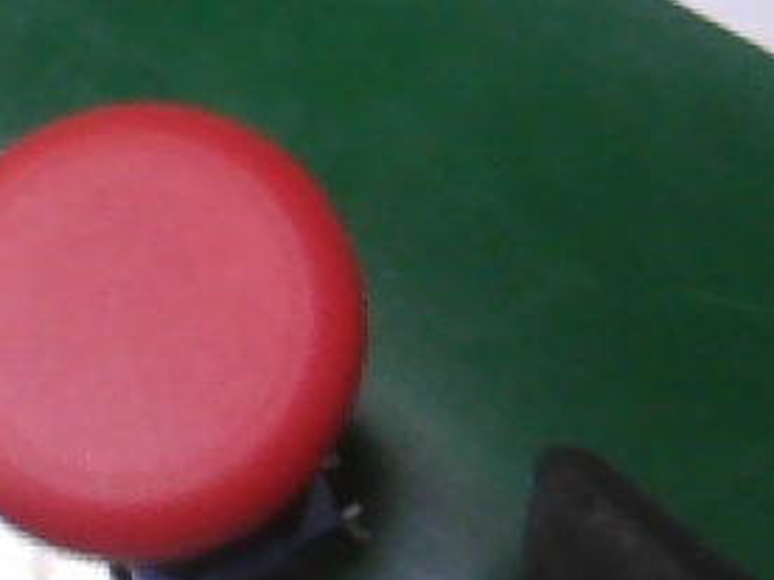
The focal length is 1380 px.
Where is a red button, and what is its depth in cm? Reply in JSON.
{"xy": [141, 301], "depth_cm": 11.8}
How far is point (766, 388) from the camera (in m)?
0.178
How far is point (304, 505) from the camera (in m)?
0.166
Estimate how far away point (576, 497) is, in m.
0.103
